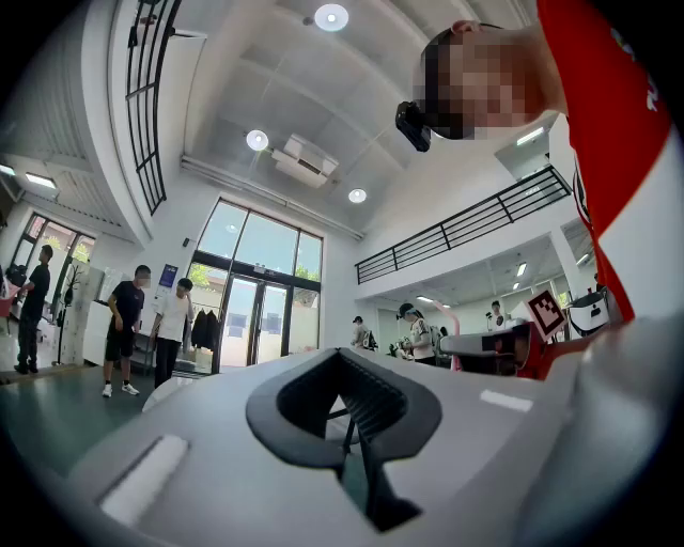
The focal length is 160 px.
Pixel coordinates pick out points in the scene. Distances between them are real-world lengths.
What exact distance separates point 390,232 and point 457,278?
240.4 cm

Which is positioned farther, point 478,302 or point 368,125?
point 478,302

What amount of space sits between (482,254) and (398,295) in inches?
118.83

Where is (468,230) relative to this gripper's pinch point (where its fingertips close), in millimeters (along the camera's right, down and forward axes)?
(2960, -998, 2966)

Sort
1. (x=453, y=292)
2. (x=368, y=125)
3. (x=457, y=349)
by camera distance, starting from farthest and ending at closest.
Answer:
(x=453, y=292) → (x=368, y=125) → (x=457, y=349)

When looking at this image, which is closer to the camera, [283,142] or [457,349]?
[457,349]

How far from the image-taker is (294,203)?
4265 millimetres

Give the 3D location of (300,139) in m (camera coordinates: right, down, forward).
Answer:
(-0.882, -3.020, 3.034)

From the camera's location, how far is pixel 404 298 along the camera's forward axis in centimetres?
584.5

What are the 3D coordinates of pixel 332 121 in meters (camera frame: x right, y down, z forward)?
(-0.167, -3.827, 3.229)

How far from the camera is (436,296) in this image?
5.363 metres

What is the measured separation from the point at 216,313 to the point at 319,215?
3.779 meters

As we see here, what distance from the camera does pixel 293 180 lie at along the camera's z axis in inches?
182.42

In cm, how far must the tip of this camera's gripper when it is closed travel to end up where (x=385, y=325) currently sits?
626.5

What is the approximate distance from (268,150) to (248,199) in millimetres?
1380

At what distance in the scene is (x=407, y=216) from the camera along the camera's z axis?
4444mm

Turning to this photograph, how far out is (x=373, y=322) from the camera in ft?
17.870

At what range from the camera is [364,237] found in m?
5.668

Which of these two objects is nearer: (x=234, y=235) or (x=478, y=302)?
(x=234, y=235)

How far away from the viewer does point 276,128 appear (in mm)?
3182

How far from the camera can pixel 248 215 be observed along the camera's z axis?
3991 millimetres

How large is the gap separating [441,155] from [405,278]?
3.911 m

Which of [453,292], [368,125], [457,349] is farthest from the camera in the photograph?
[453,292]

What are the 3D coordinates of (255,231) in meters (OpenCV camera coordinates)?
(-2.279, -1.092, 4.056)

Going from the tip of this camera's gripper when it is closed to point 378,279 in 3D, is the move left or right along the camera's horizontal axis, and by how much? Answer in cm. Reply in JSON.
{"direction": "right", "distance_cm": 117.6}

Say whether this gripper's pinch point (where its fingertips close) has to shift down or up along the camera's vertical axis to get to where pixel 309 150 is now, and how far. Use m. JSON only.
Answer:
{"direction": "up", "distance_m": 2.940}

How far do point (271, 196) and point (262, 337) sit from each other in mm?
3618
